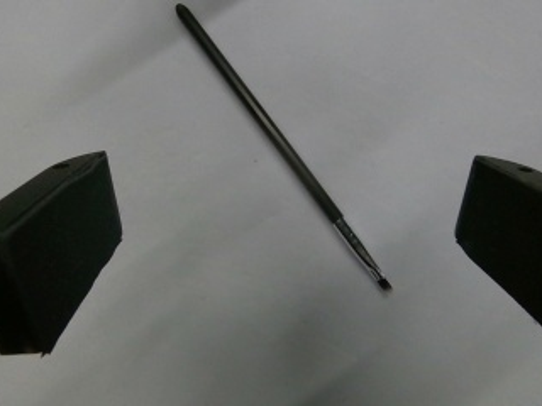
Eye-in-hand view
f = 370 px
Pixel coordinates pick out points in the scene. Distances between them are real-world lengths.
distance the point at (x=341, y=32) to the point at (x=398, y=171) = 2.6 inches
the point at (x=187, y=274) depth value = 6.0 inches
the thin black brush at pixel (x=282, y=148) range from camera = 6.1 inches
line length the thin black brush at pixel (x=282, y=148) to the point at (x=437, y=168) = 2.6 inches
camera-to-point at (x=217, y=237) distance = 6.1 inches
